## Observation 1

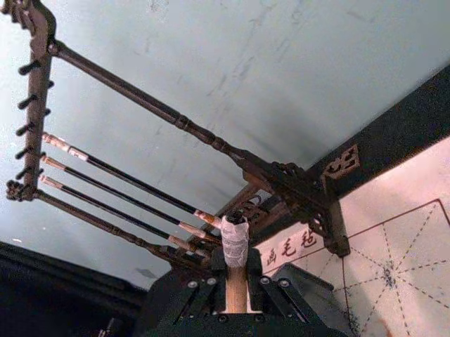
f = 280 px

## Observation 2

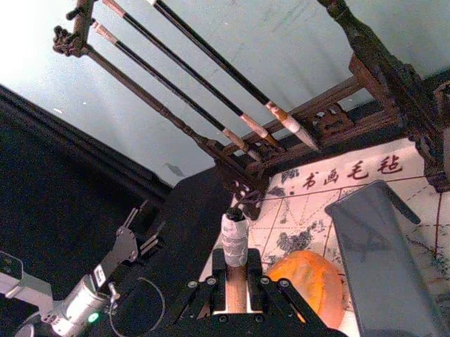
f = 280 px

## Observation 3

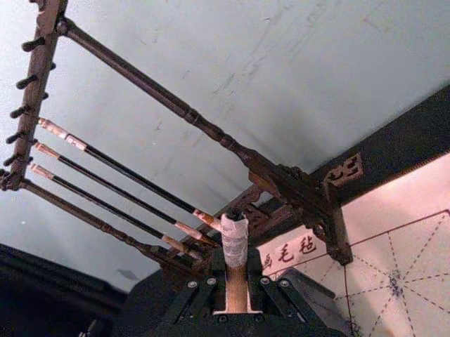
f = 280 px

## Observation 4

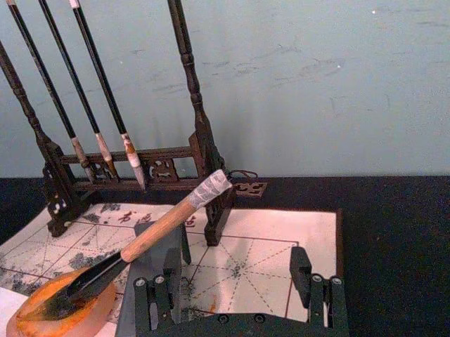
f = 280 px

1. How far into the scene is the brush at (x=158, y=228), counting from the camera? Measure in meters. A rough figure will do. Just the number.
0.21
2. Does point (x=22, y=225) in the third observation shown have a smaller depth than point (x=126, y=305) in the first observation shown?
yes
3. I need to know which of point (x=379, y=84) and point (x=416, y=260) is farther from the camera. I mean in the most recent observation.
point (x=379, y=84)
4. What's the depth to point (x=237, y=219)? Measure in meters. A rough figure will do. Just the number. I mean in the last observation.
0.36
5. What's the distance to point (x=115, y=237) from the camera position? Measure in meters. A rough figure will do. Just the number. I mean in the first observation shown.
0.72
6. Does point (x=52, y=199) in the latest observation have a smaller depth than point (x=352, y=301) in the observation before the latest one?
no
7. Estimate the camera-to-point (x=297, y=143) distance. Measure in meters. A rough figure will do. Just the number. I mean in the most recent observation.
0.40
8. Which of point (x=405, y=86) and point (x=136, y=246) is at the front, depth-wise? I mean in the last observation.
point (x=136, y=246)
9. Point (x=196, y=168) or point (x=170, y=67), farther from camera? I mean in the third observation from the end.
point (x=196, y=168)
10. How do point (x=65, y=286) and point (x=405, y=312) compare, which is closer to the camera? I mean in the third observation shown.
point (x=405, y=312)
